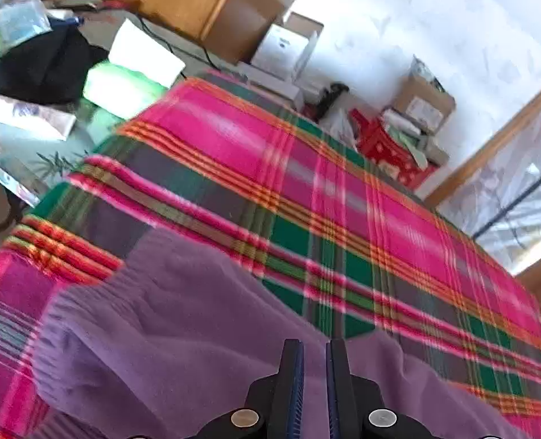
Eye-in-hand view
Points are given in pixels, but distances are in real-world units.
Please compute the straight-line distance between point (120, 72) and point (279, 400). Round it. 0.52 metres.
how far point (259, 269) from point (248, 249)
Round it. 0.02 metres.
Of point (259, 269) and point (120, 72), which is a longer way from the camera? Point (120, 72).
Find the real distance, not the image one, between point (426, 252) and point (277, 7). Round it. 1.08 metres.
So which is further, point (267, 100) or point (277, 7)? Point (277, 7).
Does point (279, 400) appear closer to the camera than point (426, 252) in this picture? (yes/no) Yes.
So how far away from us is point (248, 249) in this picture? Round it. 0.28 metres.
